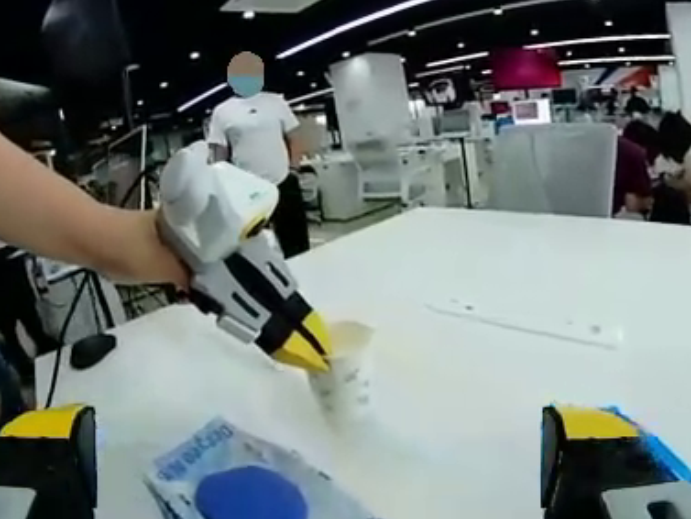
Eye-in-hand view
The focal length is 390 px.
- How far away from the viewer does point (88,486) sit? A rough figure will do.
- About 7 cm.
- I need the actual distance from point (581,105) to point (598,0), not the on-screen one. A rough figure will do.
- Around 159 cm, point to point.
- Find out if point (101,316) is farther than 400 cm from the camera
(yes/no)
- no
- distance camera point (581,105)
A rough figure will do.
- The camera is 455 cm from point (581,105).
